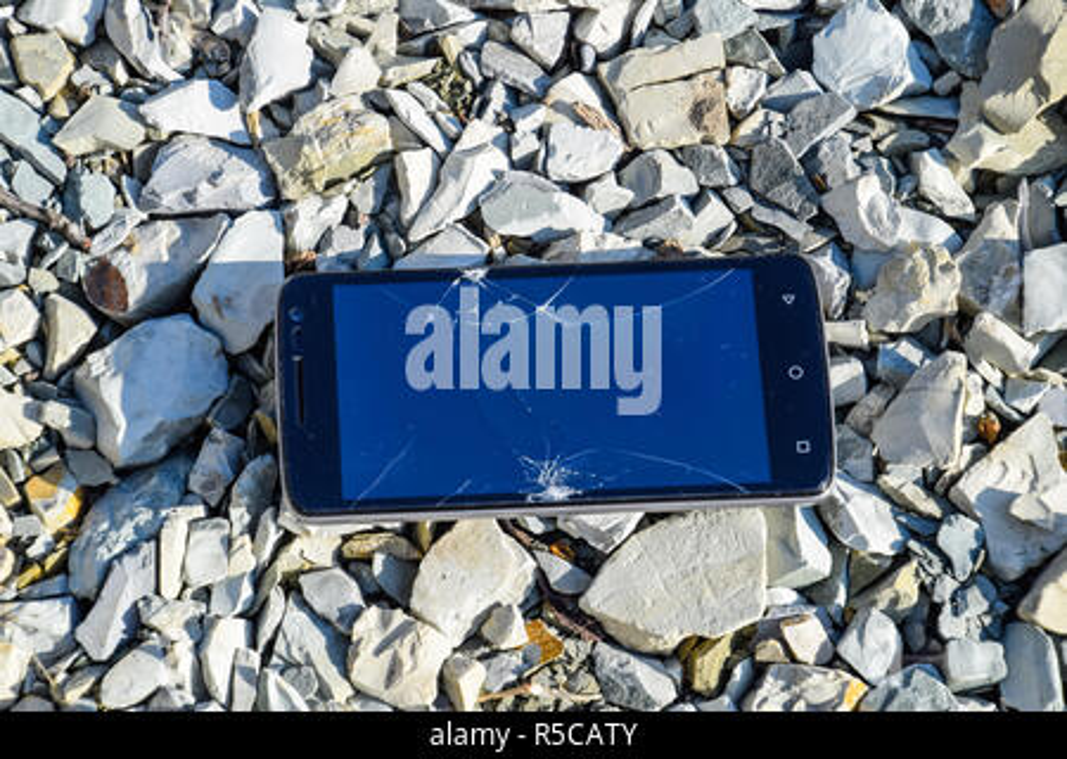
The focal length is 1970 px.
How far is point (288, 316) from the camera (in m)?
0.517
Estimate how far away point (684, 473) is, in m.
0.511
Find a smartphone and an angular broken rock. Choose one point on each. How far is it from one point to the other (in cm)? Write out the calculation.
Smartphone: pixel (551, 390), depth ≈ 51.4 cm
Angular broken rock: pixel (684, 579), depth ≈ 52.2 cm
Offset across the image ≈ 6.2 cm
Depth offset = 52.2 - 51.4 = 0.8 cm
Total distance = √(offset across the image² + depth offset²) = √(6.2² + 0.8²) = 6.3 cm
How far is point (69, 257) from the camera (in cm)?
53.4
